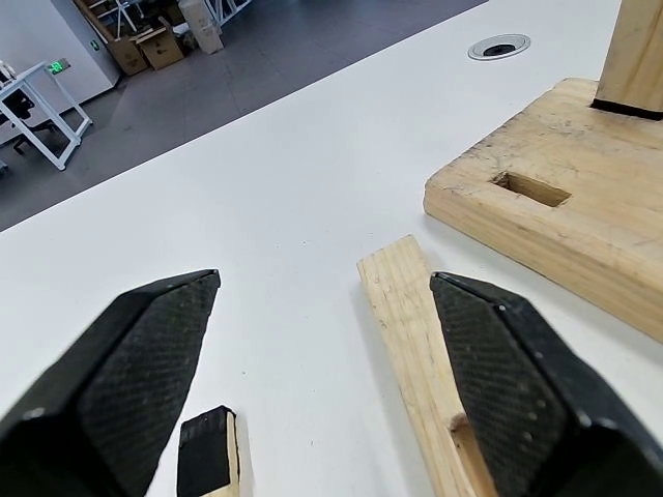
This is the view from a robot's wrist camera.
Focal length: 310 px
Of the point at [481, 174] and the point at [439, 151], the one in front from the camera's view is the point at [481, 174].
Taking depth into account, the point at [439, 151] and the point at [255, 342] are 200 millimetres apart.
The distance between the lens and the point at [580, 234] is 139 millimetres.
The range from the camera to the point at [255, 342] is 188 millimetres.
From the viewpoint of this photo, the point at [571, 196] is 154 millimetres away.
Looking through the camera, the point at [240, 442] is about 154 millimetres away.
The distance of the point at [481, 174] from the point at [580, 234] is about 63 millimetres.
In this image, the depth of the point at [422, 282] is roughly 155 millimetres.
